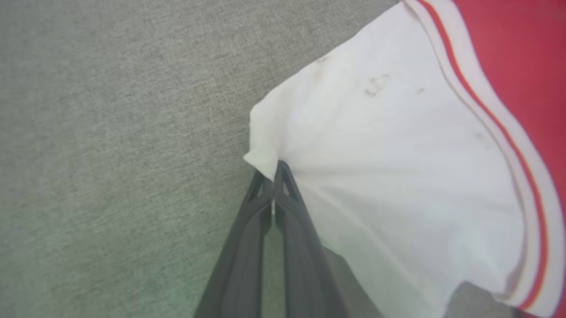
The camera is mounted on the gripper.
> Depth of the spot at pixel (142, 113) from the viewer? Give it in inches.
4.1 in.
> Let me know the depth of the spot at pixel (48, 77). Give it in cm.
10.7 cm.
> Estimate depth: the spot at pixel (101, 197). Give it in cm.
9.8 cm.
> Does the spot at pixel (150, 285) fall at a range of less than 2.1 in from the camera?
No.
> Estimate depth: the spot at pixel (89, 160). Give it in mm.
100 mm.
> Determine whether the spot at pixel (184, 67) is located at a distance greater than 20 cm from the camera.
No.
